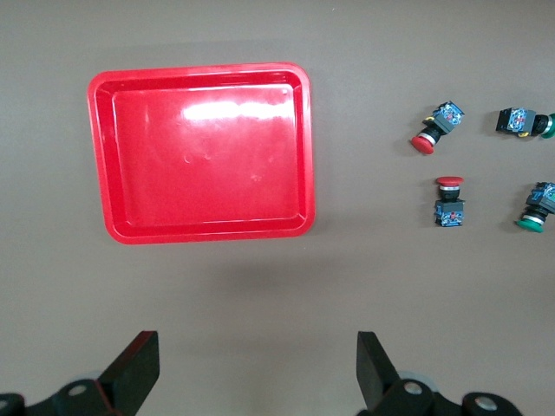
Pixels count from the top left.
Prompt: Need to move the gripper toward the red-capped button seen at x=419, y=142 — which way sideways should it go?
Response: right

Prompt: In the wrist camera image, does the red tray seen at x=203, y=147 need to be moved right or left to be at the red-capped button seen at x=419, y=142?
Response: right

